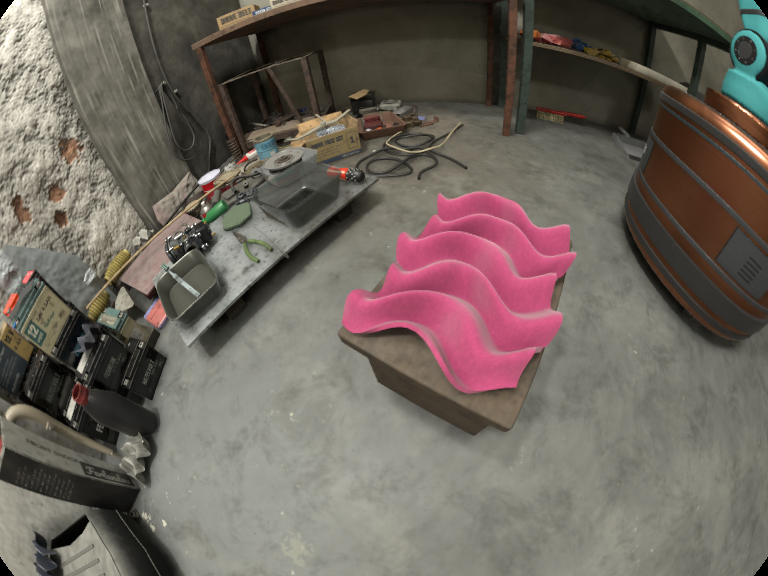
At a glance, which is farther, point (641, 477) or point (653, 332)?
point (653, 332)

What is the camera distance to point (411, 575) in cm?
24.8

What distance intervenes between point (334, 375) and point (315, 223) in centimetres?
33.1

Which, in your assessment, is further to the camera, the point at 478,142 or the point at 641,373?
the point at 478,142

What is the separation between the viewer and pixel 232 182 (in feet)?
2.488

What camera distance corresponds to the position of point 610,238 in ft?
1.908

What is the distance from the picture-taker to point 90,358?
0.326 meters

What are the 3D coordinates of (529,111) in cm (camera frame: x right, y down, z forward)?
(80.3, -97.4, 120.4)

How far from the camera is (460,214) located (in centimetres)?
35.9

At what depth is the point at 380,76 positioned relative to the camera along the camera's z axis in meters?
1.246

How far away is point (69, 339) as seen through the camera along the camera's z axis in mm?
310

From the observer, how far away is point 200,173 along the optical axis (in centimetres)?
101.9

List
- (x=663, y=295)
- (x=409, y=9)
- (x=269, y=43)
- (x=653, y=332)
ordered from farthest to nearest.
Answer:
(x=269, y=43) → (x=409, y=9) → (x=663, y=295) → (x=653, y=332)

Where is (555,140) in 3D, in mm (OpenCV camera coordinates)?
(746, -641, 955)

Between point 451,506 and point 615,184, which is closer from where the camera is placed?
point 451,506

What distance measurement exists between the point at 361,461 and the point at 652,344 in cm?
61.4

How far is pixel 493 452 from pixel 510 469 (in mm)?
40

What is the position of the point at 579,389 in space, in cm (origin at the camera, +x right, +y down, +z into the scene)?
(33.6, 17.4, 38.3)

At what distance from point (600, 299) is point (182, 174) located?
144.5cm

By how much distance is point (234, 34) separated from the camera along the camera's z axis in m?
0.754

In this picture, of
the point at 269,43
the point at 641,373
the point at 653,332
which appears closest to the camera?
the point at 641,373

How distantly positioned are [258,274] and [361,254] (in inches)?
9.09

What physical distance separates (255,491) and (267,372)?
22.0cm
